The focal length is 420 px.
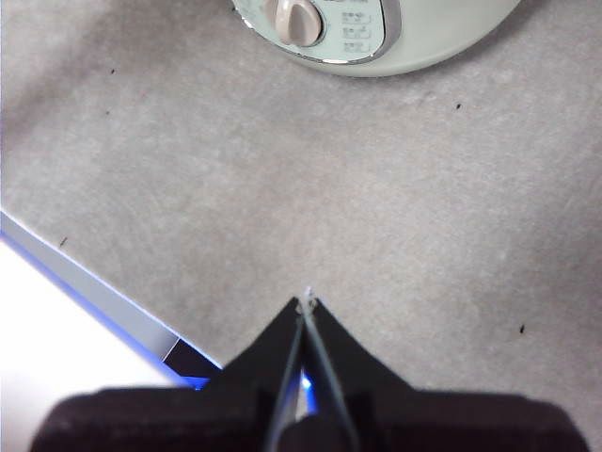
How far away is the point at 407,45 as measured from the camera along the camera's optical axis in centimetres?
28.3

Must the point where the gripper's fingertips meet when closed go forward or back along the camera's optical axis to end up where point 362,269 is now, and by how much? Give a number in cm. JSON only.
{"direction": "forward", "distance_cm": 17.1}

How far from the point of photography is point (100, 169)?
0.362m

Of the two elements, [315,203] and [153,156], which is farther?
[153,156]

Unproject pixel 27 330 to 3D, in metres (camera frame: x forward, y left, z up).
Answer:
(0.339, 0.224, -0.084)

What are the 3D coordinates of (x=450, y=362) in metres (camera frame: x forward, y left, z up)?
(0.279, -0.093, -0.090)

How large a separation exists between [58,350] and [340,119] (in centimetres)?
28.5

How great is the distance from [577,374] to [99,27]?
0.480 m

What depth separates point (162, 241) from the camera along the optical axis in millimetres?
336

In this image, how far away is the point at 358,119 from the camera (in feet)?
1.106

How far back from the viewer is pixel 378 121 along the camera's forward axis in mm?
334

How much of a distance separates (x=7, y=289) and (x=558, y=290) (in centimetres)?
41.8

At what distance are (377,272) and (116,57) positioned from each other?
306mm

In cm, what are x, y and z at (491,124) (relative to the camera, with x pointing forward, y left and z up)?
(31.7, -13.6, 7.4)

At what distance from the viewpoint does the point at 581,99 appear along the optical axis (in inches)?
12.22

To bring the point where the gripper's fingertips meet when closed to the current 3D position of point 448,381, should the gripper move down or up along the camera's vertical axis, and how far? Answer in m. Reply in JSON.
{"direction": "down", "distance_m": 0.076}

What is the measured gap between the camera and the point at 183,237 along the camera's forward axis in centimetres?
33.4

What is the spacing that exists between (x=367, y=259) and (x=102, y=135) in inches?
9.97

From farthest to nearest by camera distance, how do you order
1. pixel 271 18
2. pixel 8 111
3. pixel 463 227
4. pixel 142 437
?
pixel 8 111 → pixel 463 227 → pixel 271 18 → pixel 142 437

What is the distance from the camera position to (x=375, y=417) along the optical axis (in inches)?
2.22

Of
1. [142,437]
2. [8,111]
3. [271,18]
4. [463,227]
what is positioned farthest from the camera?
[8,111]

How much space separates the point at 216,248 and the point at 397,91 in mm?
188

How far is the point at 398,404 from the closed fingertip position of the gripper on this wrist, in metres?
0.079

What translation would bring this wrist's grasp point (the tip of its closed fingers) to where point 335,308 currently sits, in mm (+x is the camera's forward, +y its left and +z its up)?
(167, -19, -34)

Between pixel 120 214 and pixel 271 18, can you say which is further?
pixel 120 214

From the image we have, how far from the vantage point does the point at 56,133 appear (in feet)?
1.241
